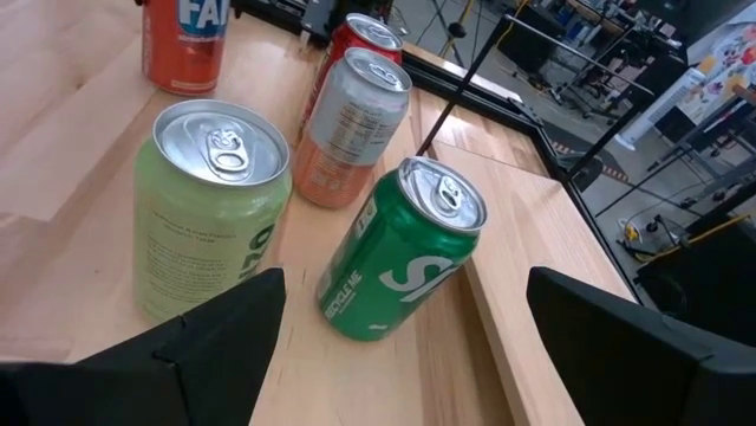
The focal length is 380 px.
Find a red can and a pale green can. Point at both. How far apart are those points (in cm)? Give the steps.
Red can: pixel (182, 23), depth ≈ 30.8 cm
Pale green can: pixel (210, 167), depth ≈ 15.2 cm
Gap across the image ≈ 16.5 cm
Depth gap = 30.8 − 15.2 = 15.6 cm
Total distance = √(gap across the image² + depth gap²) = √(16.5² + 15.6²) = 22.7 cm
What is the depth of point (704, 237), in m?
1.90
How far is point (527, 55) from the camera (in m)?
4.09
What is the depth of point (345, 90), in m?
0.27
